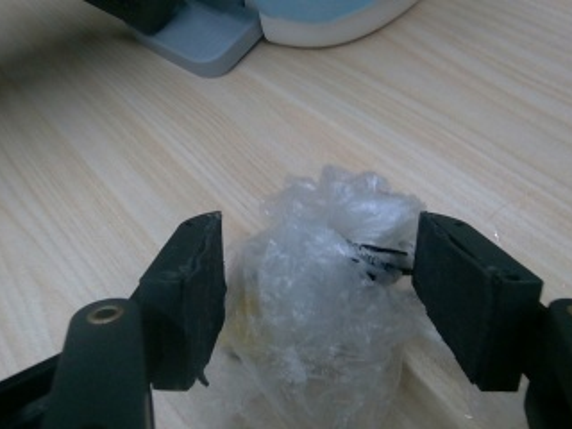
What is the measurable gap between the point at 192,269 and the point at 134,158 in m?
0.10

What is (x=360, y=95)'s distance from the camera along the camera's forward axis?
170 millimetres

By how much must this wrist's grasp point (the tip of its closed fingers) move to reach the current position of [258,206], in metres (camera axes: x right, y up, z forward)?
(-0.019, 0.009, 0.034)

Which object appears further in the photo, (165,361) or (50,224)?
(50,224)

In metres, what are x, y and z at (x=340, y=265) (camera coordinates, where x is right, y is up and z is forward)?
(0.012, -0.011, 0.085)

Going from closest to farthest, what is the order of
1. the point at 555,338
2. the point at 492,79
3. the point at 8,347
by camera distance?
1. the point at 555,338
2. the point at 8,347
3. the point at 492,79

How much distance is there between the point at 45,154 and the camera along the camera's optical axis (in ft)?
0.54

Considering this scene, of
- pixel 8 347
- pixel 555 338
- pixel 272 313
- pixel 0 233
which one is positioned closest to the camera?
pixel 555 338

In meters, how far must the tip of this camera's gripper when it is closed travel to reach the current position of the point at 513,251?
0.07

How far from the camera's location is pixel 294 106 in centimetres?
17.0

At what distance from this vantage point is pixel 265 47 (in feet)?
0.62

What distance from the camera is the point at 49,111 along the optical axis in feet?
0.58

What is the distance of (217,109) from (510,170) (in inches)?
4.80

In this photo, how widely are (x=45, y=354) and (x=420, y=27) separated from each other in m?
0.21

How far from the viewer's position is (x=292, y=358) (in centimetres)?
8.1

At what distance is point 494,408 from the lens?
11.0cm

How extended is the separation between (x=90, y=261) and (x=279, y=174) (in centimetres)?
7.7

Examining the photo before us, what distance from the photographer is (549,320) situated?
6.2 centimetres

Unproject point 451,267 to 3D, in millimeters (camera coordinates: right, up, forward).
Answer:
(33, -11, 78)

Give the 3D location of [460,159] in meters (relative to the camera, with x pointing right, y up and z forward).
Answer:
(0.068, 0.021, 0.151)

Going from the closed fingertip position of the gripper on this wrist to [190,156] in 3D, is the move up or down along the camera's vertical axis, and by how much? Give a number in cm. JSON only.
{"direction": "up", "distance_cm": 3.0}

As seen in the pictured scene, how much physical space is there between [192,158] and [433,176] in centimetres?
9.6

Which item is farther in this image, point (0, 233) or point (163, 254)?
point (0, 233)

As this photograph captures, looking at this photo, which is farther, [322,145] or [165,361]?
[322,145]

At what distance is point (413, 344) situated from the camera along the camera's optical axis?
0.11m

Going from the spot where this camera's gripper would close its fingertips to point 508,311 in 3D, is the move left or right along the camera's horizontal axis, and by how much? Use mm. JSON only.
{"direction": "right", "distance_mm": 29}

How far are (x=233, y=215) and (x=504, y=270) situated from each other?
98mm
